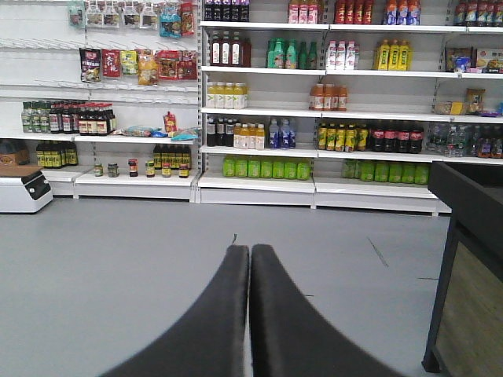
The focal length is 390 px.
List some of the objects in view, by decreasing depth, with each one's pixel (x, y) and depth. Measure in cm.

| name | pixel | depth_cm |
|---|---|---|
| small glass jar | [98, 167] | 302.8 |
| snack bag | [129, 65] | 302.6 |
| snack bag | [110, 58] | 302.2 |
| snack bag | [148, 66] | 301.5 |
| snack bag | [89, 58] | 301.2 |
| small glass jar | [184, 173] | 301.0 |
| green jar | [367, 167] | 300.4 |
| green jar | [382, 168] | 299.8 |
| green jar | [395, 170] | 299.2 |
| green jar | [409, 170] | 298.2 |
| small glass jar | [112, 168] | 296.7 |
| white store shelf | [301, 150] | 292.6 |
| green bottle | [312, 57] | 291.5 |
| green bottle | [302, 64] | 289.6 |
| orange bottle | [343, 93] | 286.8 |
| green bottle | [291, 62] | 272.8 |
| yellow bottle | [384, 49] | 268.7 |
| yellow bottle | [403, 53] | 268.5 |
| yellow bottle | [394, 49] | 268.1 |

